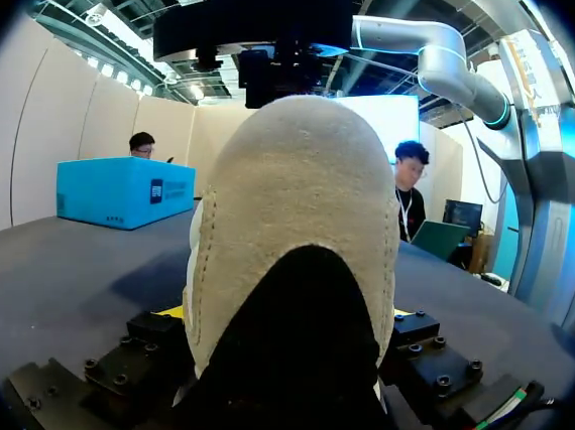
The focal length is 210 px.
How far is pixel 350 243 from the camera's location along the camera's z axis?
72 millimetres

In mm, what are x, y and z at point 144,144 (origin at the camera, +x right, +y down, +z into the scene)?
(-1131, -572, 1355)

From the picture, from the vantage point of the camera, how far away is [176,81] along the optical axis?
431.5 centimetres

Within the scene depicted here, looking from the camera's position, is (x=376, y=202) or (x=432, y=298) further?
(x=432, y=298)

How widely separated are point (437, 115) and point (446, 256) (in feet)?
13.94

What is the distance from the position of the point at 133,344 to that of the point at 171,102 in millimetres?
2833

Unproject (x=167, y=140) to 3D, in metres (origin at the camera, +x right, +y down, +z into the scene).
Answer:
(-1.432, -0.910, 2.169)

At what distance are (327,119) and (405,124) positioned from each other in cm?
187.3

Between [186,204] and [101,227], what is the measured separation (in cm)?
32.0

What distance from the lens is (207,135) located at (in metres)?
2.39

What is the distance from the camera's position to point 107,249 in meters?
0.22

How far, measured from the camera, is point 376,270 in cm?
7.3

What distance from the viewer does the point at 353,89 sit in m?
4.25

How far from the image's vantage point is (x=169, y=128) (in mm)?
2152

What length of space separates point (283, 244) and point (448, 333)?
18.3 centimetres

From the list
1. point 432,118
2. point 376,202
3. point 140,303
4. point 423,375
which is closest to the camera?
point 423,375

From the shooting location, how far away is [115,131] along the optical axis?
152.9 cm

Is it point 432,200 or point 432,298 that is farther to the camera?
point 432,200

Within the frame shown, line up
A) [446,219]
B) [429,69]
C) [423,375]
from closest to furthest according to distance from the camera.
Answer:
[423,375] → [429,69] → [446,219]

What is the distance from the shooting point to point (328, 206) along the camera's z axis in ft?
0.24

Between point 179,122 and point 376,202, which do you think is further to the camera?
point 179,122

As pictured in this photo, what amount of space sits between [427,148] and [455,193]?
842 mm

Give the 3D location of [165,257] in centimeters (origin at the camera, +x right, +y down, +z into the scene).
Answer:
(-16.0, 5.5, 24.5)
